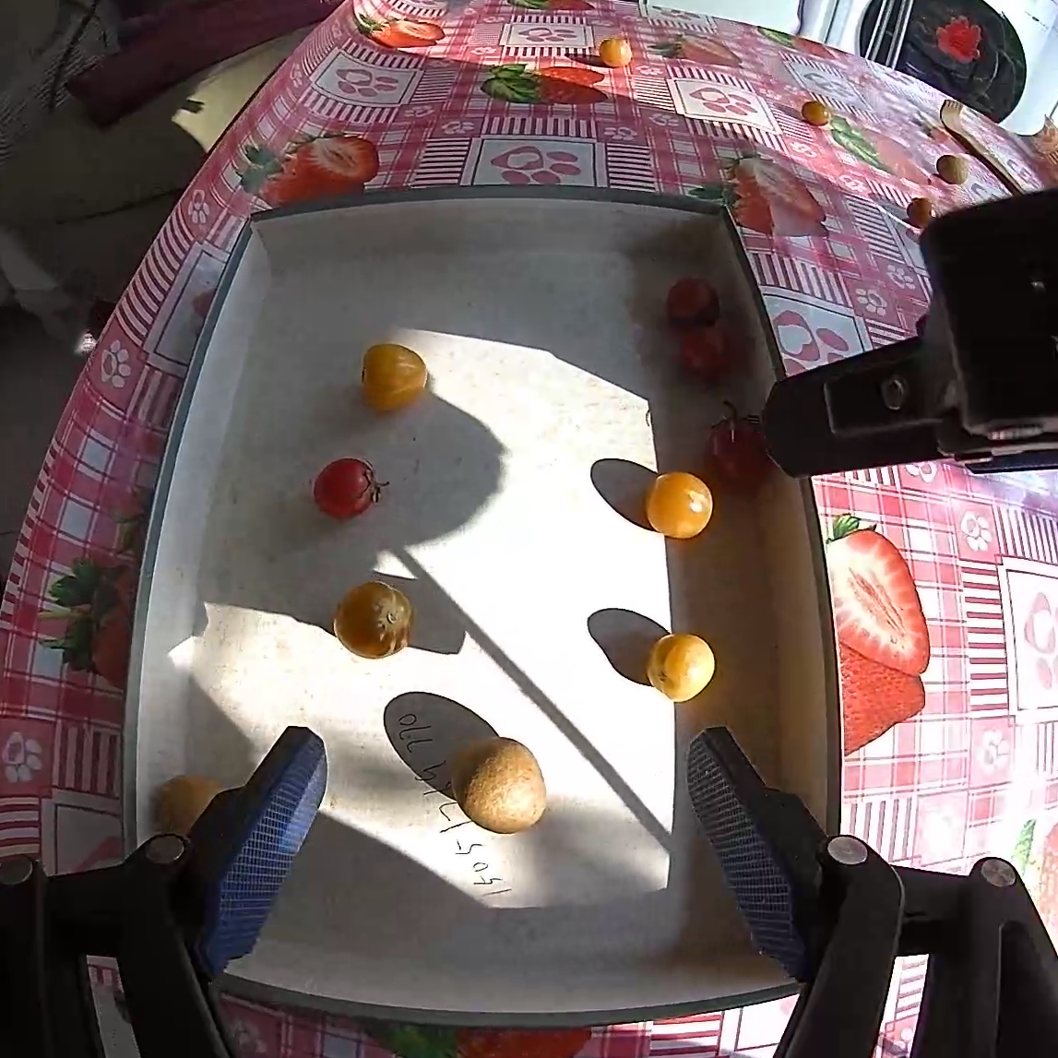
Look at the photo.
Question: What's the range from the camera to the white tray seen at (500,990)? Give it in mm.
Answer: 140

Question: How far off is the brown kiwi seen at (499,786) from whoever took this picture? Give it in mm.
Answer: 144

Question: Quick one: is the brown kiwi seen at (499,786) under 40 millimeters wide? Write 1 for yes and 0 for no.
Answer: 1

